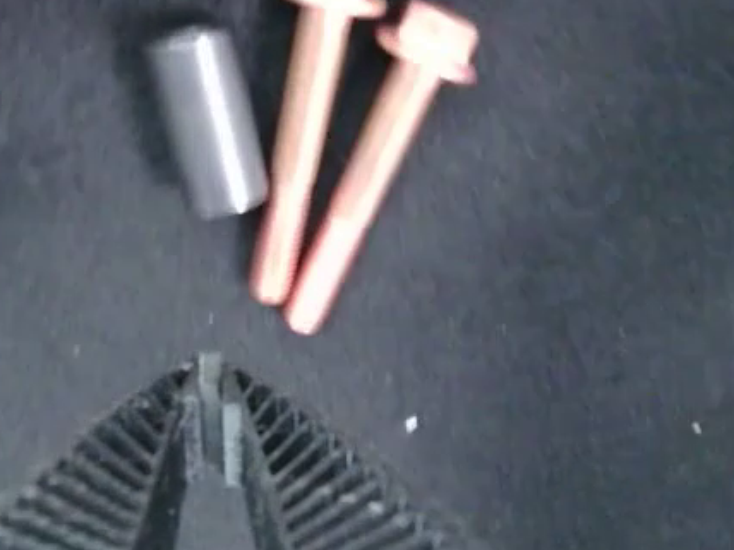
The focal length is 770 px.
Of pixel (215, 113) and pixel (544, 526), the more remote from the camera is pixel (544, 526).
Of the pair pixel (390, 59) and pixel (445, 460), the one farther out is pixel (445, 460).
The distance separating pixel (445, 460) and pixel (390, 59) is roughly 0.105 metres.
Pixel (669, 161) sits 0.185 metres from the camera.
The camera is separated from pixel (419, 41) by 0.158 metres.
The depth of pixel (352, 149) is 0.178 metres.
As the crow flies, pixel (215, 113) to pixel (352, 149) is 0.034 metres.
